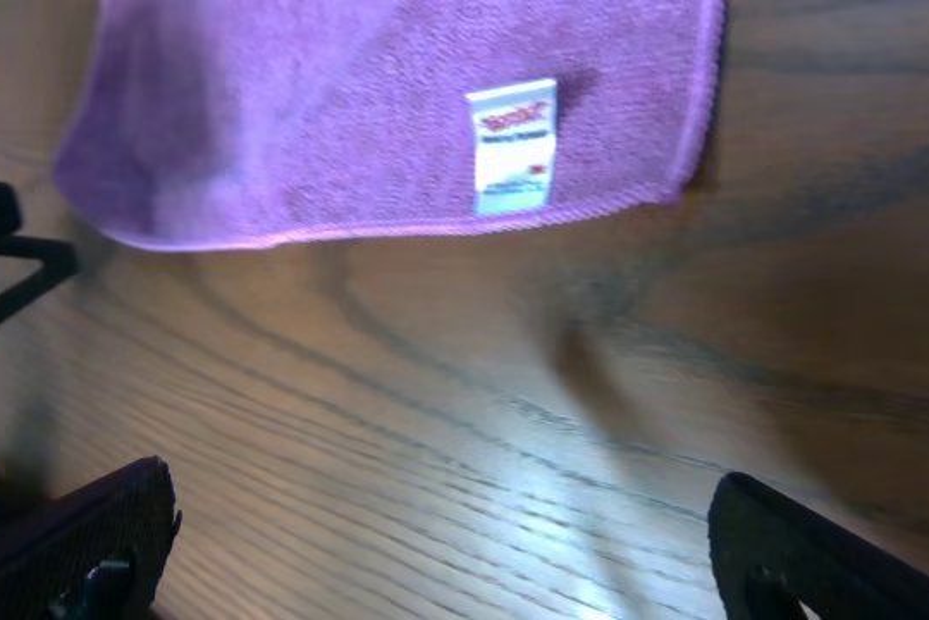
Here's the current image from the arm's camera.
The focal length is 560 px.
The segment joining the small white label at (511, 109) and the purple cloth at (270, 126) has a length of 101 mm.
In reality, the small white label is 20 mm wide.
The estimated length of the small white label is 31 mm.
